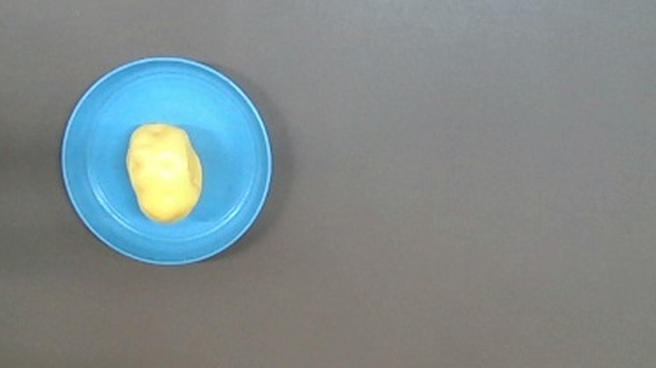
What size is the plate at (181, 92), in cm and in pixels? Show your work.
Real size ~ 19.9 cm
Edges: (62, 161), (270, 161)
Apparent size = 270 - 62 = 208 px
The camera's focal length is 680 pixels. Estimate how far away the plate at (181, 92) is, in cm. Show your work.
Depth = focal length * real size / apparent size = 680 * 19.9 / 208 = 65.1 cm
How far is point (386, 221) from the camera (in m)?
0.67
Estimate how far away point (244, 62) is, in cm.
65.0
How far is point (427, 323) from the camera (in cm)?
68.0
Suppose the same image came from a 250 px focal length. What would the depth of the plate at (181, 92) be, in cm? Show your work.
Depth = focal length * real size / apparent size = 250 * 19.9 / 208 = 23.9 cm
